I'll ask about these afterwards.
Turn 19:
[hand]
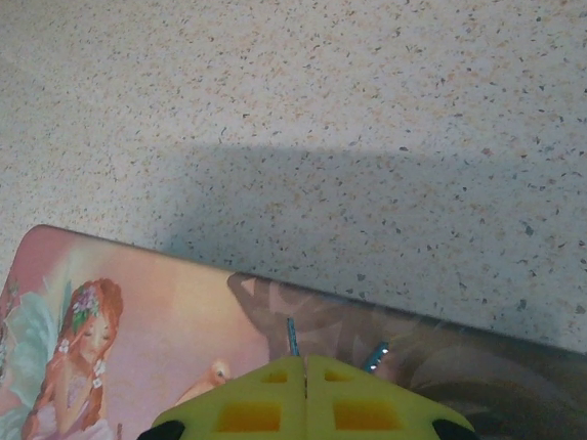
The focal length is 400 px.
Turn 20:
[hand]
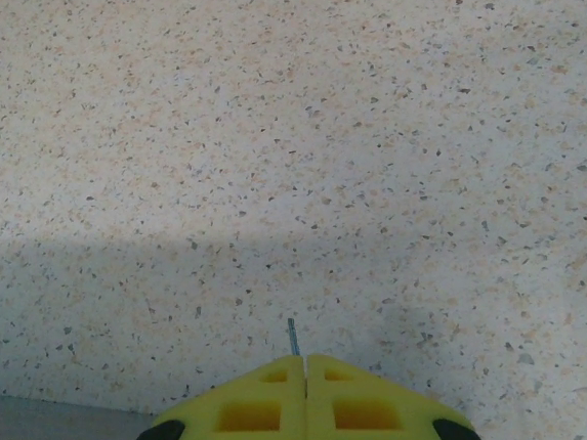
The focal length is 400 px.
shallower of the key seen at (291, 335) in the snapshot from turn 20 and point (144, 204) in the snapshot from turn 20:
key seen at (291, 335) in the snapshot from turn 20
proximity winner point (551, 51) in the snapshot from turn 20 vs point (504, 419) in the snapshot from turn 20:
point (504, 419) in the snapshot from turn 20
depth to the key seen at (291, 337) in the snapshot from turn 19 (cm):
12.8
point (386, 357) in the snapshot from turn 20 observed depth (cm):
16.0
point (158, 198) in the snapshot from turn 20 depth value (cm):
20.9
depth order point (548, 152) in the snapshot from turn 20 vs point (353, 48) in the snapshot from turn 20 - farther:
point (353, 48) in the snapshot from turn 20
